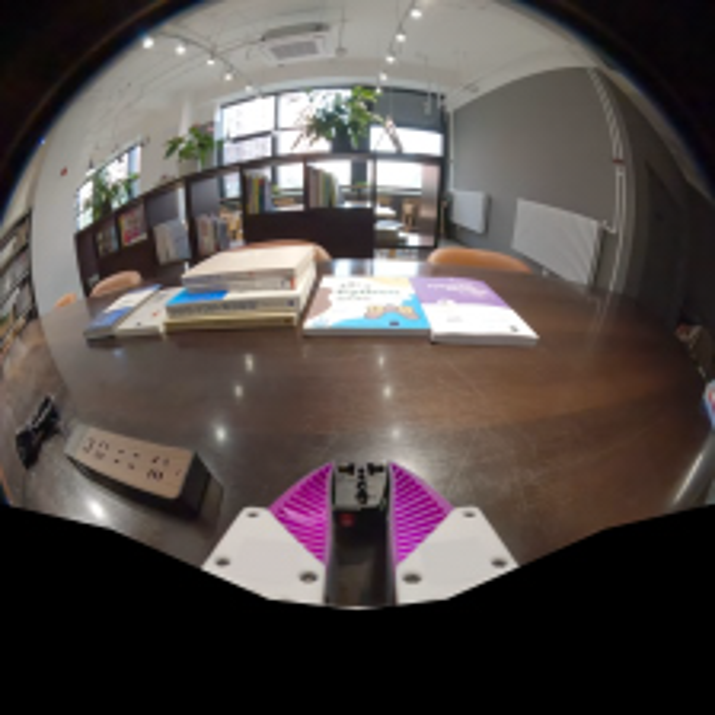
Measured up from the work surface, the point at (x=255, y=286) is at 60 millimeters.
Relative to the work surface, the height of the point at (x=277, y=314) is 23 millimeters.
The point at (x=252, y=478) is 0 millimeters above the work surface.
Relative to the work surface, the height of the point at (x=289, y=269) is 86 millimeters.
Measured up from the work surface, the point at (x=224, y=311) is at 29 millimeters.
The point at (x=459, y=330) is 15 millimeters above the work surface.
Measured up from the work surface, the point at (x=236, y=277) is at 76 millimeters.
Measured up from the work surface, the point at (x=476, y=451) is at 0 millimeters.
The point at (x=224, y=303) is 44 millimeters above the work surface.
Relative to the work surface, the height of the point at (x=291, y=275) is 76 millimeters.
